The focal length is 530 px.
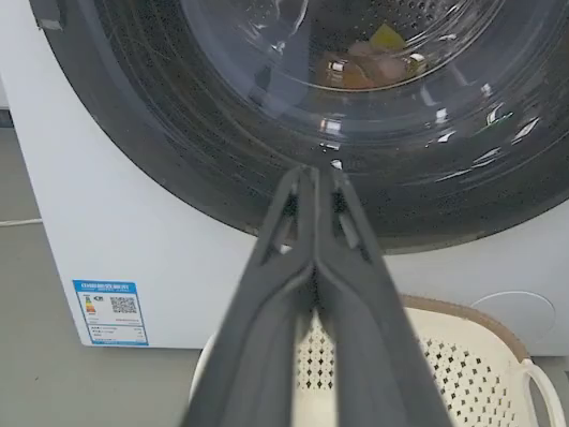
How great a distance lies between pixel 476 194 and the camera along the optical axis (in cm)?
43.7

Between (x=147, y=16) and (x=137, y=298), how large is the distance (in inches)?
13.05

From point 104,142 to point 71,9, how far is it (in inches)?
5.28

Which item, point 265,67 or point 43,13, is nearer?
point 43,13

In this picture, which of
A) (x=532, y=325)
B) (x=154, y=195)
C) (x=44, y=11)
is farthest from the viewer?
(x=532, y=325)

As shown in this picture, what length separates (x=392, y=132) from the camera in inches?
18.13

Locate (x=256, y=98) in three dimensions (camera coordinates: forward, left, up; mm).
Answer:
(459, 25, 101)

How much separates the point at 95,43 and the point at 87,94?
0.147ft

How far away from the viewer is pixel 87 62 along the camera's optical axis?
0.398 meters

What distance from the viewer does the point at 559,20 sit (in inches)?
14.99

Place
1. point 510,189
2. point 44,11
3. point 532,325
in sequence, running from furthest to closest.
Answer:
point 532,325 > point 510,189 > point 44,11

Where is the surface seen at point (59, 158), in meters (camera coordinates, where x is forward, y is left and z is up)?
(0.492, 0.206, 0.051)

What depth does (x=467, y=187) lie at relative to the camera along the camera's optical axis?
43.4 centimetres

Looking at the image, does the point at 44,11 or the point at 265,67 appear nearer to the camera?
the point at 44,11

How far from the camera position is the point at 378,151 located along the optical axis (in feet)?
1.470

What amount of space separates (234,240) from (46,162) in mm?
191

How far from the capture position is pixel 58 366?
0.683 meters

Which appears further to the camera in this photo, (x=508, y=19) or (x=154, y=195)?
(x=154, y=195)

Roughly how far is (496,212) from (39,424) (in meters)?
0.544

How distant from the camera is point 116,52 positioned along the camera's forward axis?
0.394m

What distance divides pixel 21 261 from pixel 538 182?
0.732m

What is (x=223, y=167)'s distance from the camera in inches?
17.68

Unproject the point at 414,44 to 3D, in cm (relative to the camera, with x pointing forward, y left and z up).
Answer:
(43.6, -11.2, 14.6)
